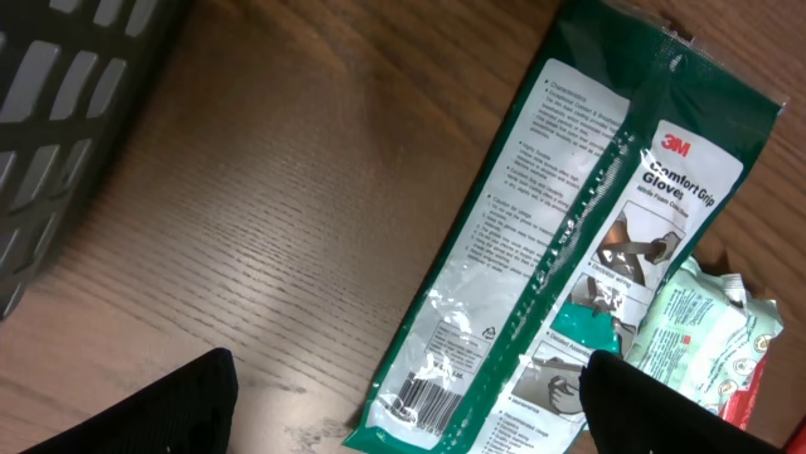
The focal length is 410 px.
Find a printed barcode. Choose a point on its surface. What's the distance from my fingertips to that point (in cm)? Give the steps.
Where the fingertips would meet: pixel (402, 372), depth ~ 9.5 cm
Printed barcode: pixel (426, 404), depth ~ 25.1 cm
Ahead = object depth - fingertip depth = 25.1 - 9.5 = 15.6 cm
Right of the fingertips ~ 1.3 cm
Down from the fingertips ~ 7.5 cm
Distance = sqrt(ahead**2 + right**2 + down**2) = sqrt(15.6**2 + 1.3**2 + 7.5**2) = 17.4 cm
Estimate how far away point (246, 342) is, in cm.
24.6
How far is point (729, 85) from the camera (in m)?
0.220
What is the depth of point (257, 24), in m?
0.208
